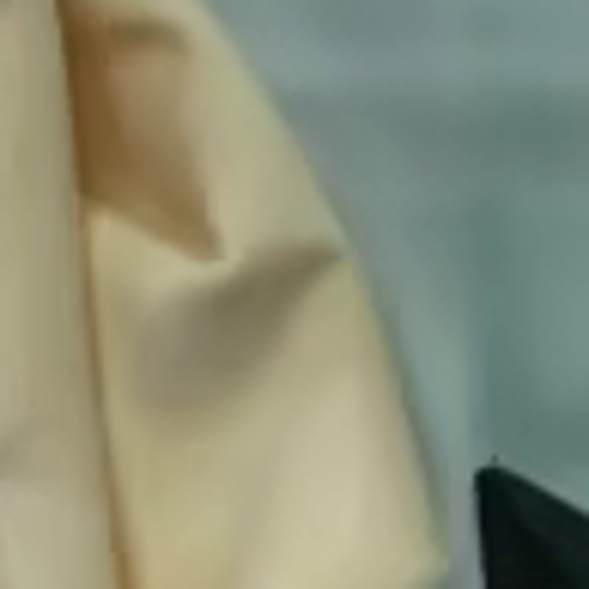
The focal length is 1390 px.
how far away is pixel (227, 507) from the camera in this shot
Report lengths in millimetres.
200 mm
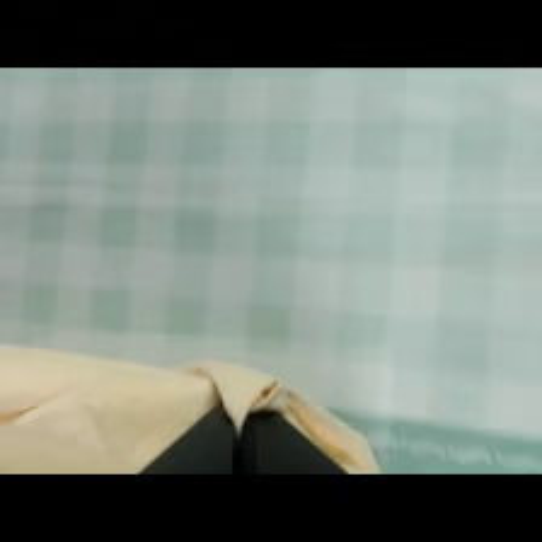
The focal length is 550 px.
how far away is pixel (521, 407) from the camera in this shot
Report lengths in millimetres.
432 mm
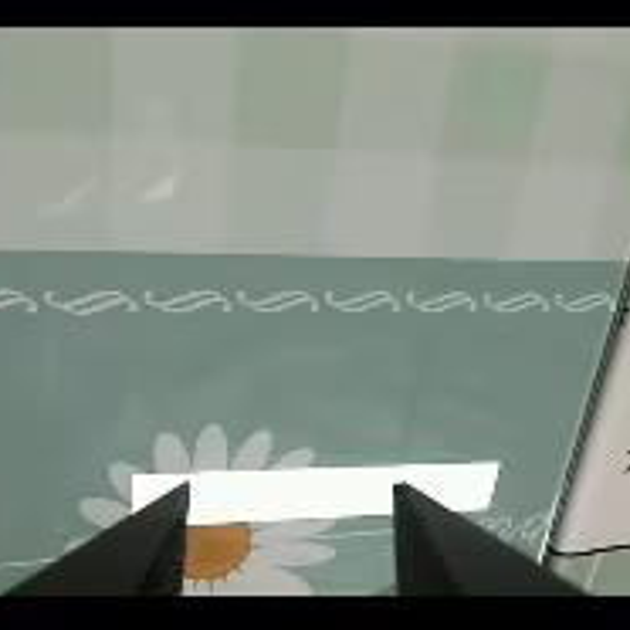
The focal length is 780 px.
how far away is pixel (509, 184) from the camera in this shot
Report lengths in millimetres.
342 mm
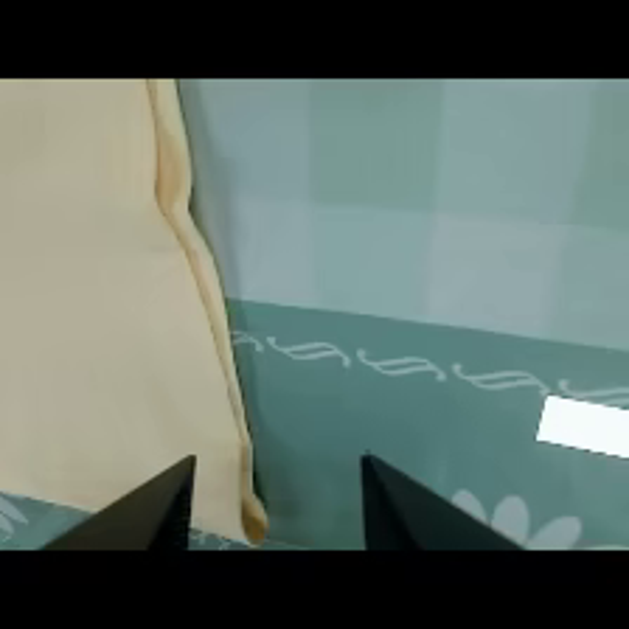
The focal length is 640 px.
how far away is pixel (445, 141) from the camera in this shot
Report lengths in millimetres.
204 mm
